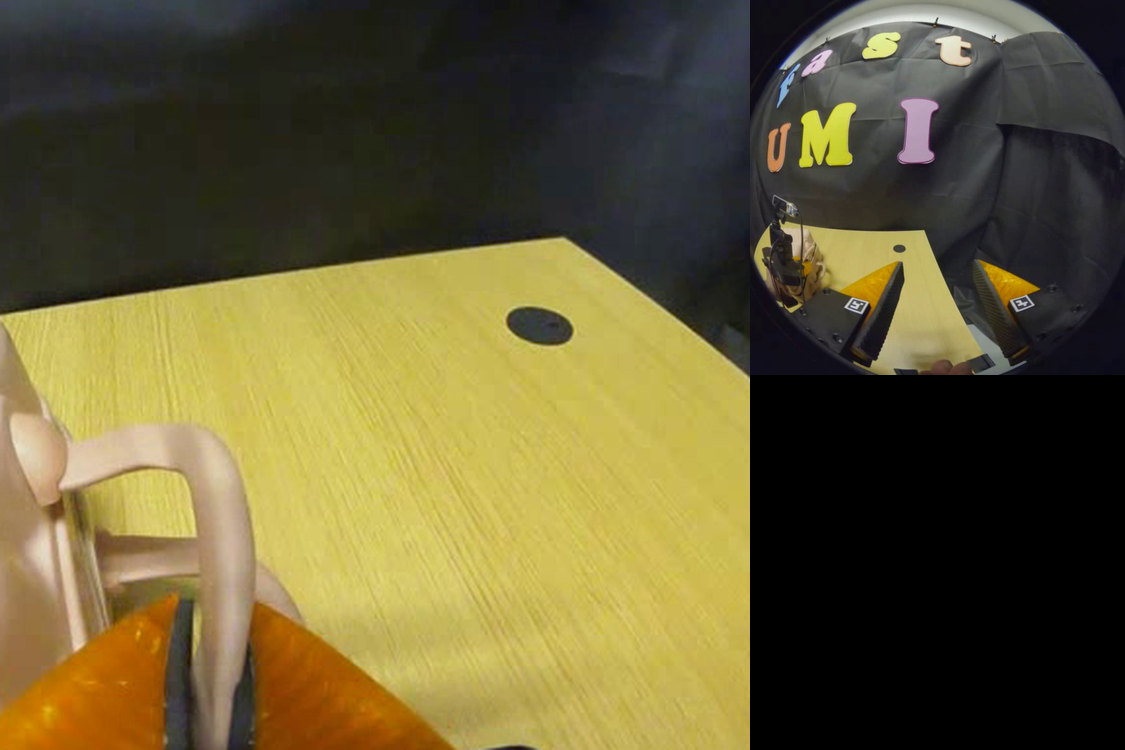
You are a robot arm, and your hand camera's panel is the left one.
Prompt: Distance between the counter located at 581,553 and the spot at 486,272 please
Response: ~33 centimeters

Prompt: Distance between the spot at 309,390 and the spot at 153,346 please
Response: ~13 centimeters

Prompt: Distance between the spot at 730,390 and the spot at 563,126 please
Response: ~33 centimeters

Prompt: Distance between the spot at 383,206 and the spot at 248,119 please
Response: ~15 centimeters

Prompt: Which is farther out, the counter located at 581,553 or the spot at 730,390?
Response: the spot at 730,390

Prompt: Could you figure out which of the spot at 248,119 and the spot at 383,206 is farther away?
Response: the spot at 383,206

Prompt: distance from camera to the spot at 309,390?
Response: ~41 centimeters

